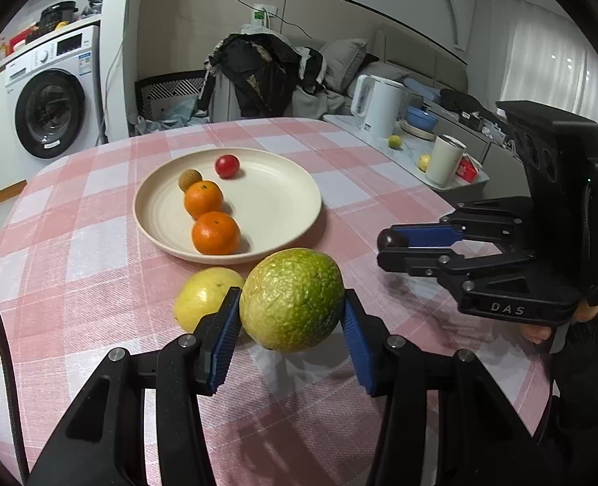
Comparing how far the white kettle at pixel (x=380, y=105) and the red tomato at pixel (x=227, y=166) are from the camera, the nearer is the red tomato.
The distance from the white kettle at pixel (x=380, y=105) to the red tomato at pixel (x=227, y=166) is 70 centimeters.
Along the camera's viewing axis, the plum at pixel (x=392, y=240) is 18 centimeters out.
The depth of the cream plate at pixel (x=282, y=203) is 27 centimeters.
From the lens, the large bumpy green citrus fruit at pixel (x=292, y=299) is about 9 centimeters away.
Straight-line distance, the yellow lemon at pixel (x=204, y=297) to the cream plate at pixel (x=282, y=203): 16 centimeters.
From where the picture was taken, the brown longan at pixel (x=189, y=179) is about 24 centimeters away.
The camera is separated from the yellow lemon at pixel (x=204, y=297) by 13 centimeters.
